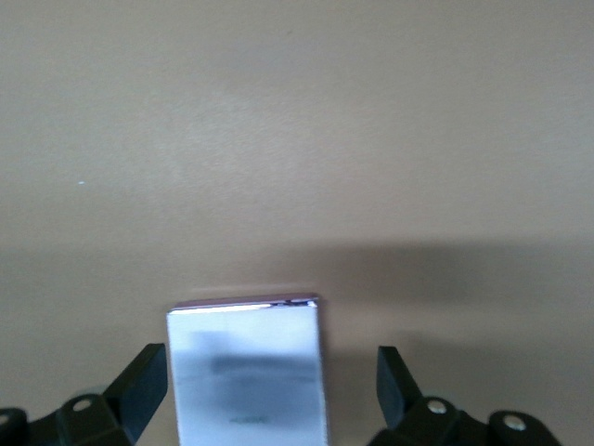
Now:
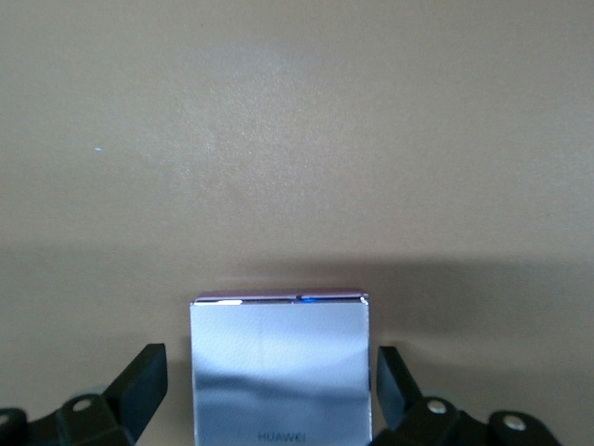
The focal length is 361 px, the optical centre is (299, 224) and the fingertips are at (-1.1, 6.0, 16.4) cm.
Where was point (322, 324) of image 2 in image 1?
[278, 326]
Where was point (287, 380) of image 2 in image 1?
[251, 373]
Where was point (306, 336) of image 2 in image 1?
[265, 336]
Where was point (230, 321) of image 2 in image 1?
[201, 326]
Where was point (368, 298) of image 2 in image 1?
[319, 300]
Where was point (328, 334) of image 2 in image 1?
[283, 334]
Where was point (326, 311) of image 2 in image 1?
[280, 315]
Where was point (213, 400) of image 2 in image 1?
[191, 393]
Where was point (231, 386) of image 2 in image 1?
[206, 381]
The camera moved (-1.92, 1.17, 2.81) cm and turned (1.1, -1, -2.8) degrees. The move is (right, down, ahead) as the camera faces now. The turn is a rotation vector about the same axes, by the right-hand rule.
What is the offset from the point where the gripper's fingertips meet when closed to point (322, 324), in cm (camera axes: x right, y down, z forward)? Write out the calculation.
In image 1: (278, 326)
Lens distortion: small
Corrected for the turn = (278, 326) rotated by (-1.1, 1, 2.8) degrees = (279, 332)
Parallax in x = 279 - 322 = -43 px
Pixels from centre = 279 - 299 = -20 px
Depth = (focal length * move right - pixels from centre * move ahead) / parallax = (361 * (-1.92) - (-20) * 2.81) / (-43) = (-693.12 - (-56.2)) / (-43) = -636.92 / (-43) = 14.8 cm
Right of the camera = (x - centre x) * depth / focal length = (322 - 299) * 14.8 / 361 = 0.9 cm
Down from the camera = (y - centre y) * depth / focal length = (324 - 224) * 14.8 / 361 = 4.1 cm
Offset = (right, down, depth) - fingertips = (0.9, 4.1, 14.8) - (-1.1, 6.0, 16.4) = (2.0, -1.9, -1.6) cm
Between the fingers? no
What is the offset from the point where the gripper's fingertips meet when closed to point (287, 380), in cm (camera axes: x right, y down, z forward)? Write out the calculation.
In image 1: (251, 373)
Lens distortion: small
Corrected for the turn = (251, 373) rotated by (-1.1, 1, 2.8) degrees = (250, 378)
Parallax in x = 250 - 287 = -37 px
Pixels from centre = 250 - 299 = -49 px
Depth = (focal length * move right - pixels from centre * move ahead) / parallax = (361 * (-1.92) - (-49) * 2.81) / (-37) = (-693.12 - (-137.69)) / (-37) = -555.43 / (-37) = 15.0 cm
Right of the camera = (x - centre x) * depth / focal length = (287 - 299) * 15.0 / 361 = -0.5 cm
Down from the camera = (y - centre y) * depth / focal length = (380 - 224) * 15.0 / 361 = 6.5 cm
Offset = (right, down, depth) - fingertips = (-0.5, 6.5, 15.0) - (-1.1, 6.0, 16.4) = (0.6, 0.5, -1.4) cm
Between the fingers? yes
